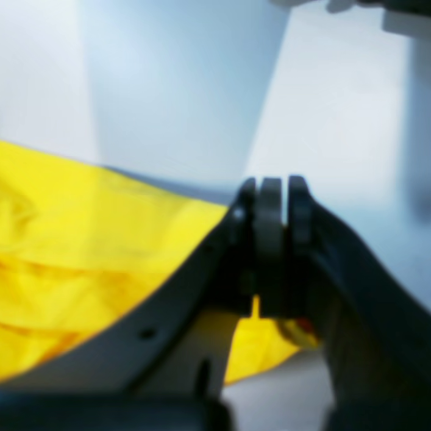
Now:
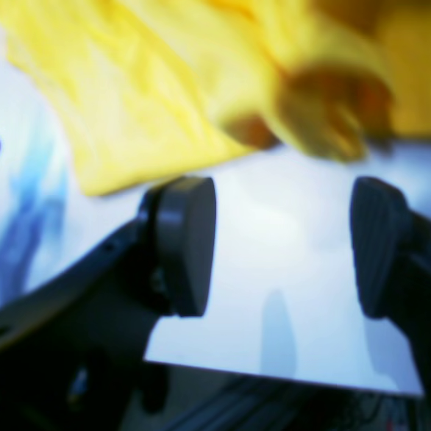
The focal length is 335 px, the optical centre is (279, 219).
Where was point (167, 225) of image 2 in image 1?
moved
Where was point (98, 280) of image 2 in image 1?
on the gripper
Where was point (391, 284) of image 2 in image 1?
on the gripper
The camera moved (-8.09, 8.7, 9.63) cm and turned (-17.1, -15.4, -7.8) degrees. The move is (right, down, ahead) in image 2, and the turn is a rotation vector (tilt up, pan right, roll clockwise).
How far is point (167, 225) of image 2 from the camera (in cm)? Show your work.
Match in image 1: it moved, so can't triangulate
Depth by eye ≈ 8.1 cm
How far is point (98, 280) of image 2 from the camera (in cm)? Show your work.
Match in image 1: it moves with the camera, so can't triangulate
Depth by eye ≈ 6.8 cm
